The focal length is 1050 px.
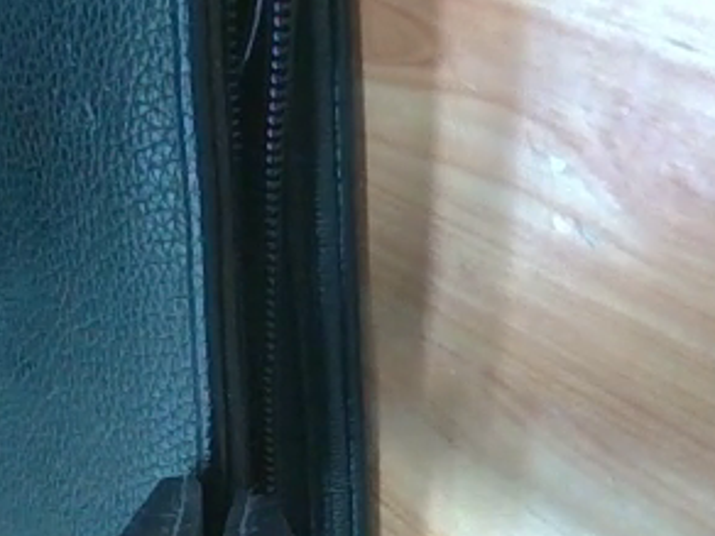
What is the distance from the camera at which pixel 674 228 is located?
119 mm

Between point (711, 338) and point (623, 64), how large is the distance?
31mm

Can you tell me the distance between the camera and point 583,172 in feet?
0.409

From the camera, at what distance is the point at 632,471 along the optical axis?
13.2 centimetres

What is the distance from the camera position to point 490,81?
13.0 centimetres

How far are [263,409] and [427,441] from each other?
0.085 feet

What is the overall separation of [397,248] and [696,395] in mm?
45

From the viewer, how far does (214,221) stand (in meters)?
0.134

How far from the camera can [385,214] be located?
147 millimetres

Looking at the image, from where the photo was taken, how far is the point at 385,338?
0.154 m

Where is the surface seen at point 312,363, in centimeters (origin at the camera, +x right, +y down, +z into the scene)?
(-0.7, 1.4, 14.9)

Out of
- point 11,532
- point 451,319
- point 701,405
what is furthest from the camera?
point 11,532

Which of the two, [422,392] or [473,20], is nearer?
[473,20]

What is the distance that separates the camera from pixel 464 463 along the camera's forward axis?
0.151 meters

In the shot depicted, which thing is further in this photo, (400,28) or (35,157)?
(35,157)

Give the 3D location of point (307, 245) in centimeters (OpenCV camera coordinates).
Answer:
(-0.7, -0.3, 14.4)

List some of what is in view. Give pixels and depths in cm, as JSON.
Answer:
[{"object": "case", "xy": [42, 167], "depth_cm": 15.8}]
